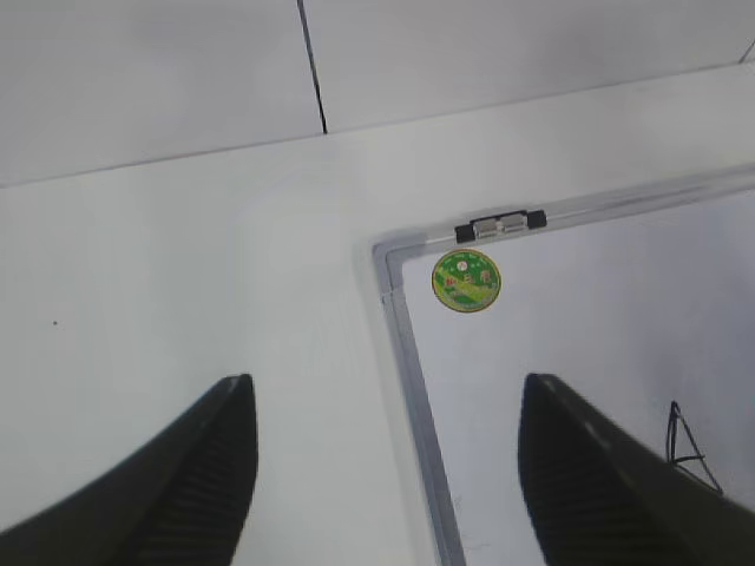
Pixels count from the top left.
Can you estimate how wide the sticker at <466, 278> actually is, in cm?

5.3 cm

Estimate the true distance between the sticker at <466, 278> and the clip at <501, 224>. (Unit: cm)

5.5 cm

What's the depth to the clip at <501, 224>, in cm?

46.8 cm

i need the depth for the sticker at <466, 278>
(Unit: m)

0.454 m

